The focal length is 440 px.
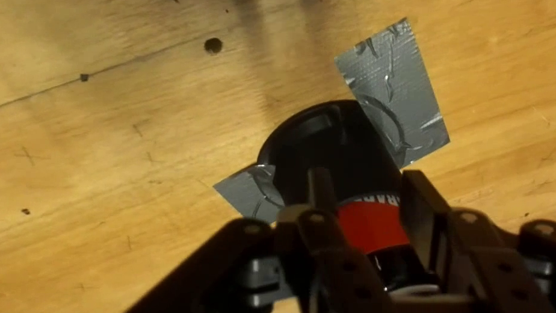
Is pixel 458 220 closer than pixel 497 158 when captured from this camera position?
Yes

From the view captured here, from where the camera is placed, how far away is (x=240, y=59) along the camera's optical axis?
248 millimetres

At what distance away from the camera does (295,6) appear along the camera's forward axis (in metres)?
0.231

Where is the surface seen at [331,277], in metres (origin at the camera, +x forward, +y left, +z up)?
(0.095, -0.011, -0.026)

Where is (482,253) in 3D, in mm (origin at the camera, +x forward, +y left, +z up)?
(103, -48, -23)

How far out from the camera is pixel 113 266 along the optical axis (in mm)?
356

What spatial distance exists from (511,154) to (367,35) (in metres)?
0.198

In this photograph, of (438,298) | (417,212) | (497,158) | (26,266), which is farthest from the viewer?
(497,158)

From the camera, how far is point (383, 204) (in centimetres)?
24.7

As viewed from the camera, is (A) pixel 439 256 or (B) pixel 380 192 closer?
(A) pixel 439 256

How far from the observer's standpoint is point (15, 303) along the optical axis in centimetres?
36.2

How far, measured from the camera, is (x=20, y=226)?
0.303 meters

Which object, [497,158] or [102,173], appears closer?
[102,173]

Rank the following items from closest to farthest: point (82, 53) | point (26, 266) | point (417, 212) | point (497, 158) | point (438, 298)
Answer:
point (438, 298)
point (417, 212)
point (82, 53)
point (26, 266)
point (497, 158)

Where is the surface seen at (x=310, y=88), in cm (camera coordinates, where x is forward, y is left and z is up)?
(27.3, -2.0, 4.3)

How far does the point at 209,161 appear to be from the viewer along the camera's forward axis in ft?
0.981

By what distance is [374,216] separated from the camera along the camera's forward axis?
0.789 feet

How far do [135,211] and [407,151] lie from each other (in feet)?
0.674

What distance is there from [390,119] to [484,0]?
94mm

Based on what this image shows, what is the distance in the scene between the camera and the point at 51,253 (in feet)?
1.078

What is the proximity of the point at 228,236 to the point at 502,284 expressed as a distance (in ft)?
0.213

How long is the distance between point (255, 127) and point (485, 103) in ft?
0.562

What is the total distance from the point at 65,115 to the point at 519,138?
335mm
